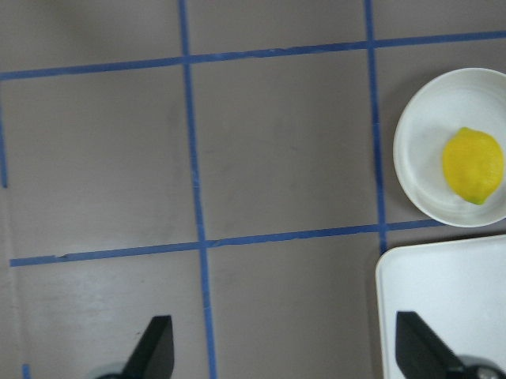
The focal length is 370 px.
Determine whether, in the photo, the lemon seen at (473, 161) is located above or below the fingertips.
In the photo, the lemon seen at (473, 161) is above the fingertips.

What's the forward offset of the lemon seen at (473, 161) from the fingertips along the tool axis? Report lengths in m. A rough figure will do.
0.28 metres along the approach axis.

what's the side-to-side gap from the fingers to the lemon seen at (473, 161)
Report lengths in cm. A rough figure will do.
Roughly 24 centimetres to the right for the lemon seen at (473, 161).

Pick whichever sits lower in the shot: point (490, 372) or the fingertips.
In the shot, point (490, 372) appears lower than the fingertips.

